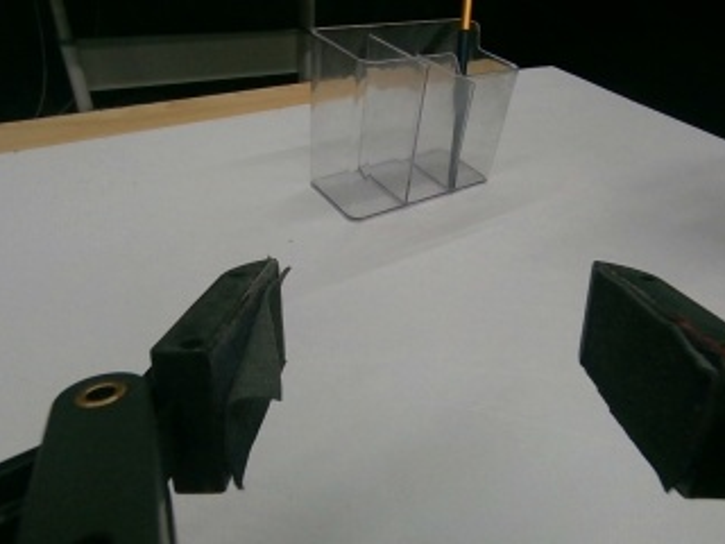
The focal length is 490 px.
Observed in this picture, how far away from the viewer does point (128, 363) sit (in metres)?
0.22

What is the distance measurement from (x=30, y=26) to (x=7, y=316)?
1.48 meters

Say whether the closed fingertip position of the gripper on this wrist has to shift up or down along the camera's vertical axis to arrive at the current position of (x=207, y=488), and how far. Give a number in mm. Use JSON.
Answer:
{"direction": "down", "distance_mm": 25}

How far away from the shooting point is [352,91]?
0.27m

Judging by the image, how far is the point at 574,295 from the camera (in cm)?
28.2

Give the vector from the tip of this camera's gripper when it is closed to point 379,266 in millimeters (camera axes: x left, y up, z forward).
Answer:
(5, 11, 174)

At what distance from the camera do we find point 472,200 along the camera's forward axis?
0.35 m

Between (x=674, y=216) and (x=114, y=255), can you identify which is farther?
(x=674, y=216)

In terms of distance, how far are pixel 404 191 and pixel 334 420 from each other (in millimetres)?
172

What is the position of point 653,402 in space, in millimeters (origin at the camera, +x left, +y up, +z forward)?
(-46, -20, 75)

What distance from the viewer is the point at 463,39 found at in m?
0.34

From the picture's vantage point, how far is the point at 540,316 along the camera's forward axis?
0.27 metres

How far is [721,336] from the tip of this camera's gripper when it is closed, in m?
0.06

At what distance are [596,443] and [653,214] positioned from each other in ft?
0.76

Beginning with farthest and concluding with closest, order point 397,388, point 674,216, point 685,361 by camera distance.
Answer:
point 674,216 > point 397,388 > point 685,361

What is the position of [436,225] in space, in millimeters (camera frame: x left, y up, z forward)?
(-49, 31, 325)

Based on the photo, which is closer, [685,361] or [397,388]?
[685,361]

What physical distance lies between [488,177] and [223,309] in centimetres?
33.0

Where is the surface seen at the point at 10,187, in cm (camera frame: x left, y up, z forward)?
(22.0, 5.3, 31.7)

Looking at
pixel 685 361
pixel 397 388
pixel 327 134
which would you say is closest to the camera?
pixel 685 361

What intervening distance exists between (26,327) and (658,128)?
0.57 m

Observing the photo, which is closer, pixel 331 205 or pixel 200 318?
pixel 200 318

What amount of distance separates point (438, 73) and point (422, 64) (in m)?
0.02

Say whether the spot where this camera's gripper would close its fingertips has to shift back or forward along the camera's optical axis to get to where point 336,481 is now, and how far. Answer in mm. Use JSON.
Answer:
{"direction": "forward", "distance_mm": 74}

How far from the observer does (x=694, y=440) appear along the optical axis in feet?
0.22

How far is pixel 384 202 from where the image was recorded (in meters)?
0.32

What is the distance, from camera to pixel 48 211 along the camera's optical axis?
0.30 meters
